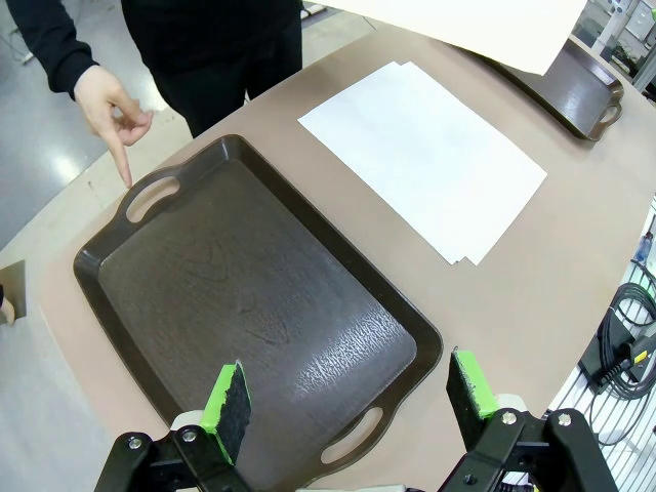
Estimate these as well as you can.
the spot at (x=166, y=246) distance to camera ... 17.1 in
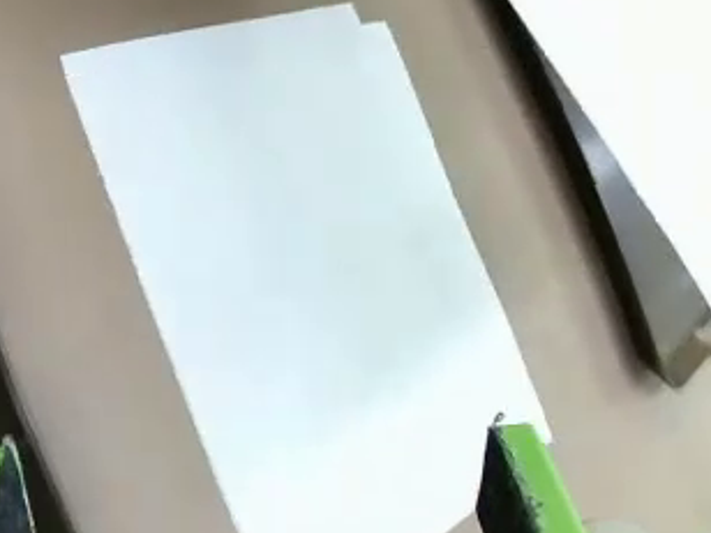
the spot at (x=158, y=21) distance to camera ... 16.8 in
